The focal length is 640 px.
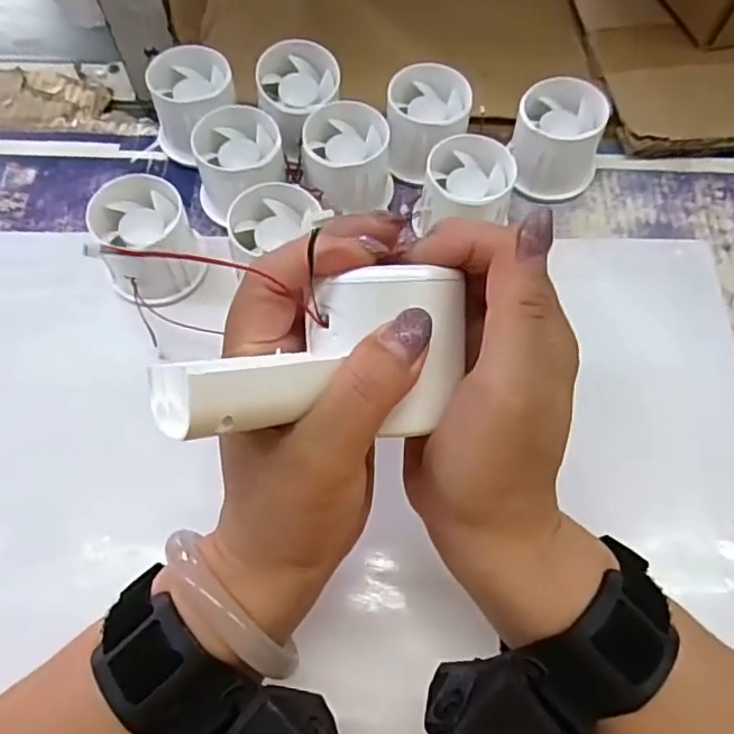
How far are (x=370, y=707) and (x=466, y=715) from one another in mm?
99

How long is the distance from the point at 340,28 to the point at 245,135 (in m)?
0.176

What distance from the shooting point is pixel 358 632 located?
0.299 metres

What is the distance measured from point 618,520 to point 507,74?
321mm

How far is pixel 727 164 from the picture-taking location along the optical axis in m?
0.422

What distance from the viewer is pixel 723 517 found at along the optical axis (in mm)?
326

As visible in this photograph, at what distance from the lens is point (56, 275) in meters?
0.371

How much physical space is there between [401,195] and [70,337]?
0.709 ft

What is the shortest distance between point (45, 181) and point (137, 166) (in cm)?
5.9

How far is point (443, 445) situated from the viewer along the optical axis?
21.2cm

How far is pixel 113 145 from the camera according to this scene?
42.7 centimetres

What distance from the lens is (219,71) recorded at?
1.311 feet

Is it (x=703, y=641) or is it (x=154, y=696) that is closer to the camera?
(x=154, y=696)

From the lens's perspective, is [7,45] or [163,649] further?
[7,45]

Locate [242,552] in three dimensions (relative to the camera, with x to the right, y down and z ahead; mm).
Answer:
(-44, 65, 225)

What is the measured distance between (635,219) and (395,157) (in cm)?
15.7

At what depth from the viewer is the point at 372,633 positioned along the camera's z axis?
0.300 m

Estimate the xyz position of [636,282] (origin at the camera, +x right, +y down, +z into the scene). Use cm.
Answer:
(15.8, -5.0, 37.4)

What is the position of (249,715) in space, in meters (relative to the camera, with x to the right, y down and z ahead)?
(-0.039, 0.117, 0.215)

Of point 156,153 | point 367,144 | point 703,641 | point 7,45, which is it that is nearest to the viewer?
point 703,641

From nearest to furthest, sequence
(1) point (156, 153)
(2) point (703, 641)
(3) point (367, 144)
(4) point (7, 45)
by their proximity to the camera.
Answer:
1. (2) point (703, 641)
2. (3) point (367, 144)
3. (1) point (156, 153)
4. (4) point (7, 45)

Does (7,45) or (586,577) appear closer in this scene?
(586,577)

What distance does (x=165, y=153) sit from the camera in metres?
0.422
